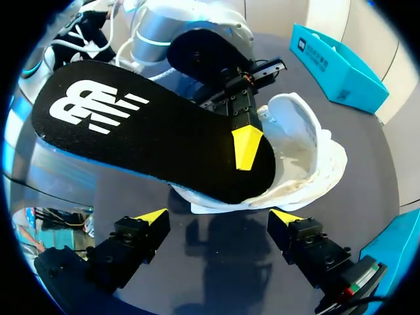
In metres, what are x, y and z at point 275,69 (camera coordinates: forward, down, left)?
(0.109, -0.093, -0.057)

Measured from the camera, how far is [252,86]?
0.427ft

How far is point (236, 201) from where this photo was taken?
0.117m

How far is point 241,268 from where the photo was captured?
0.564ft

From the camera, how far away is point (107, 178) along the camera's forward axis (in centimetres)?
25.1

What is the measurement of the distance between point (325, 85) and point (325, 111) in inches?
4.08

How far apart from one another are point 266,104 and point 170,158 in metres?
0.274

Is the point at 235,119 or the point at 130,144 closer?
the point at 130,144

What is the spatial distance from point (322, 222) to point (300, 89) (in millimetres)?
331

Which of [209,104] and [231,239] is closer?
[209,104]

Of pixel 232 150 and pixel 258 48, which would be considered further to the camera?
pixel 258 48

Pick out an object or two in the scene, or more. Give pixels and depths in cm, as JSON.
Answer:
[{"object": "flat foam insole", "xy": [150, 130], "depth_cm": 6.9}]

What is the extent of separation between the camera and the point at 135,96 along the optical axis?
6.3 centimetres

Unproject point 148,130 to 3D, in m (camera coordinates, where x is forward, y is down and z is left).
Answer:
(0.069, -0.018, 0.039)

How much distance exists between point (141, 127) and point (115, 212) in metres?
0.269

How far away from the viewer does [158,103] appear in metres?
0.074

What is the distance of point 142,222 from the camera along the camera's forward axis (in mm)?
70

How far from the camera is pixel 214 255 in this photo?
0.185 metres
